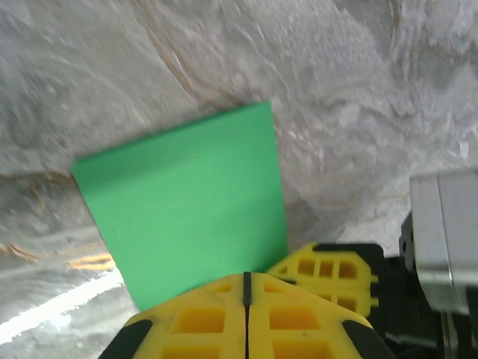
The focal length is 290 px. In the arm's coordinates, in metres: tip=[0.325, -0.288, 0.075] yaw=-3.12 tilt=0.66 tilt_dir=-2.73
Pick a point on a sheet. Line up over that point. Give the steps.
Sheet: pixel (187, 203)
Going straight down, the gripper lands at: (172, 231)
Gap right in the image: about 0.008 m
Gap up in the image: about 0.013 m
Image right, in the arm's axes = (cos(yaw), sin(yaw)) = (cos(-3.12), sin(-3.12)) = (-1.000, -0.022)
Image up, in the arm's axes = (-sin(yaw), cos(yaw)) = (0.022, -1.000)
Move = gap right * image right + gap up * image up = 0.008 * (-1.000, -0.022) + 0.013 * (0.022, -1.000) = (-0.008, -0.013) m
Target = tip + move = (0.325, -0.288) + (-0.008, -0.013) = (0.317, -0.301) m
Length of the move = sqrt((-0.008)^2 + (-0.013)^2) = 0.015 m
Lined up before moving (within 0.02 m)? 0.015 < 0.02, so yes
